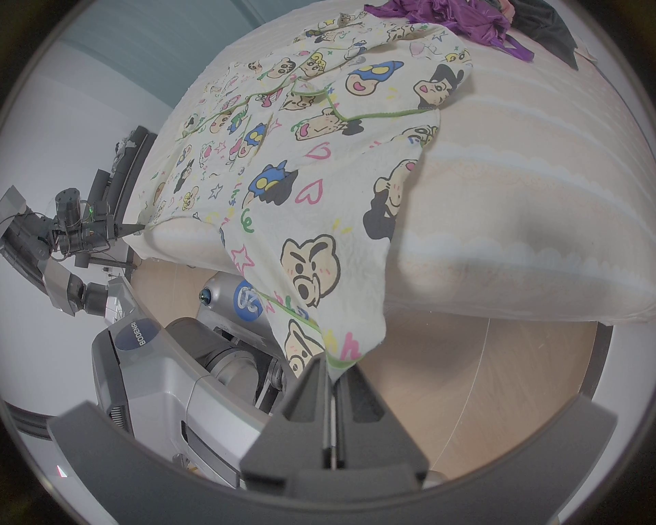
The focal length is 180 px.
Query: Let me know the depth of point (225, 376). Answer in centimeters. Tell me briefly.
Result: The camera depth at point (225, 376) is 21.4 cm.
Query: What distance separates point (425, 357) from the camera, in centimeters? Tell me briefly.
Result: The camera depth at point (425, 357) is 45.7 cm.
Query: Depth reading at point (209, 250), in centimeters? Tell me briefly.
Result: Along the camera's viewing axis, point (209, 250) is 19.9 cm out.
Query: I want to know how far point (395, 297) is from the camera. Answer in centimeters. Tell me briefly.
Result: Point (395, 297) is at a depth of 13.8 cm.
Query: What is the Euclidean distance between point (425, 357) and point (395, 297), in centimeters? Tell me briefly.
Result: From point (425, 357) to point (395, 297) it is 47.7 cm.
